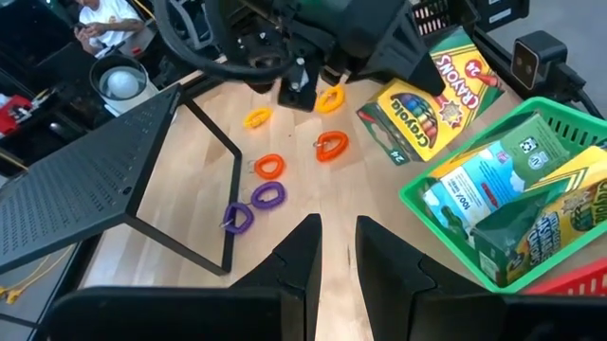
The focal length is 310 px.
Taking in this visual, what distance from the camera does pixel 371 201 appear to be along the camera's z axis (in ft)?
1.153

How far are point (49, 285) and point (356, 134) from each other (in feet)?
1.916

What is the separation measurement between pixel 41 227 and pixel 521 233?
0.456 meters

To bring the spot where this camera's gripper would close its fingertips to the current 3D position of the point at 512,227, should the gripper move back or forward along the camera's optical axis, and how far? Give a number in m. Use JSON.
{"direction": "forward", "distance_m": 0.095}

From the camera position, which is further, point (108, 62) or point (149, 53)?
point (149, 53)

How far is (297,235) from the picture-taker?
0.086 metres

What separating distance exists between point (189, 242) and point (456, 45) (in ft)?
1.357

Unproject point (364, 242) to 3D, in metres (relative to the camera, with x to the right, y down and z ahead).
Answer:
(0.017, 0.020, 0.089)

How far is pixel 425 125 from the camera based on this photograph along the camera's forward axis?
10.64 inches

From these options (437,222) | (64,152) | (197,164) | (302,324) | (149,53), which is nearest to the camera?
(302,324)

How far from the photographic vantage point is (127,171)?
32.3 centimetres

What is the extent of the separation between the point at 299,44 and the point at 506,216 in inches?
7.93

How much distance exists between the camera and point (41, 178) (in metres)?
0.447

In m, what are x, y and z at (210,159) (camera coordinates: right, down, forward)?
(-0.179, -0.026, 0.572)

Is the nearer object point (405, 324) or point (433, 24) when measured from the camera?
point (405, 324)

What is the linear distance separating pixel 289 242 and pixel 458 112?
0.810ft

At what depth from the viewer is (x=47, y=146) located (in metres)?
3.082

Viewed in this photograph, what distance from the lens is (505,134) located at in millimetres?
242

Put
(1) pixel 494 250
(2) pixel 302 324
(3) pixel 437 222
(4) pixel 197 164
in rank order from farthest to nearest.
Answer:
1. (4) pixel 197 164
2. (3) pixel 437 222
3. (1) pixel 494 250
4. (2) pixel 302 324

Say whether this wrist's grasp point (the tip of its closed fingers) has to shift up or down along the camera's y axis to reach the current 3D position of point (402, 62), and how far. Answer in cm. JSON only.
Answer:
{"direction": "up", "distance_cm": 11.1}

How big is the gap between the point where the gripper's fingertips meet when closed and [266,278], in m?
0.051

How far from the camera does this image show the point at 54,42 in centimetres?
266.8

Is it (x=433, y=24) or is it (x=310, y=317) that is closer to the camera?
(x=310, y=317)

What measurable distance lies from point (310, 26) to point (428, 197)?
167 millimetres

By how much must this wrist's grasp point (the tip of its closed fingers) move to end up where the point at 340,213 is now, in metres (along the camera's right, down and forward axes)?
(0.030, 0.028, 0.251)

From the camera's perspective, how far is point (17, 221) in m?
0.384

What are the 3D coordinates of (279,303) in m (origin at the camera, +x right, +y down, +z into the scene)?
(-0.003, 0.015, 0.035)
